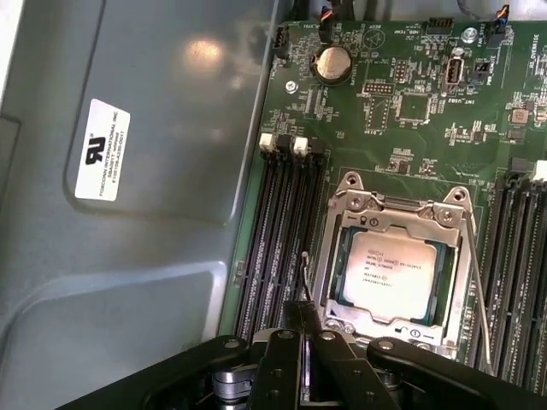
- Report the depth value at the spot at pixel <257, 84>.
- 20.6 cm.
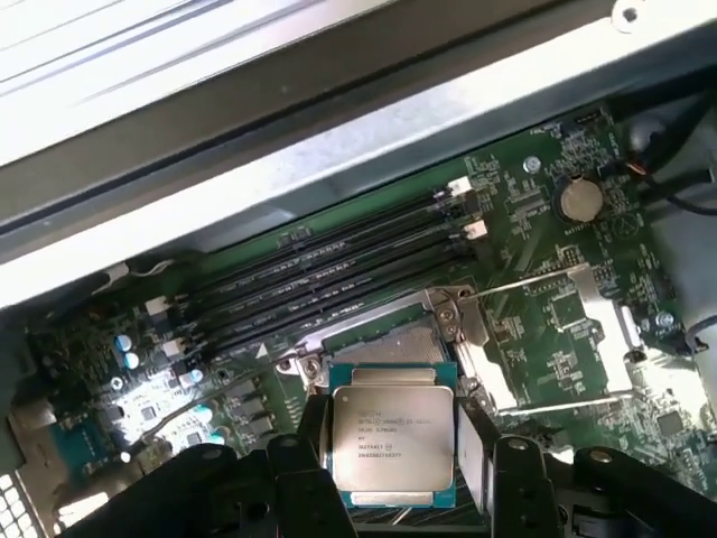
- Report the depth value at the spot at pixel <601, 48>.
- 6.1 cm.
